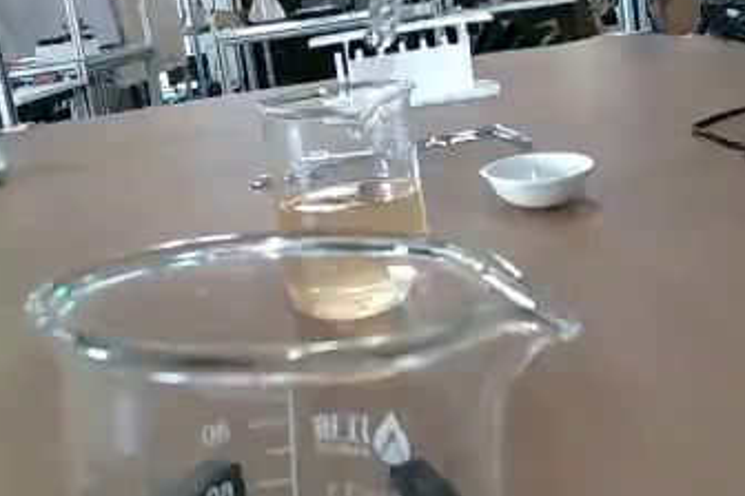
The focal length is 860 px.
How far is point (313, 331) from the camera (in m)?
0.171
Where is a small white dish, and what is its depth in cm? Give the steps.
Position in the image: (537, 180)
Opposite edges: (488, 181), (586, 181)
Apparent size = 586 − 488 = 98 px
Actual size ≈ 5.7 cm
Distance from the camera = focal length × actual size ÷ apparent size = 860 × 5.7 ÷ 98 = 50.0 cm
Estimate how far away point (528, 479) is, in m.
0.248
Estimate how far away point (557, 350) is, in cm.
32.9
